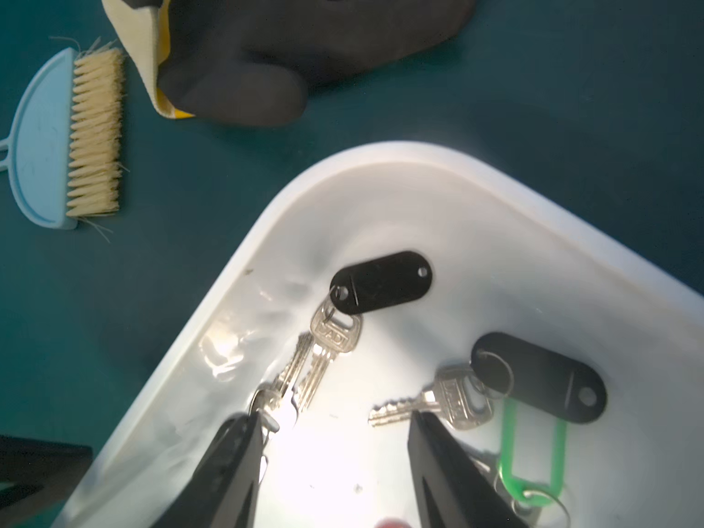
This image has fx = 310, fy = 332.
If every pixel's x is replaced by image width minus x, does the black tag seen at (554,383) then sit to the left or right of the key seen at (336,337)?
left
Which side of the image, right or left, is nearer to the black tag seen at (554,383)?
right
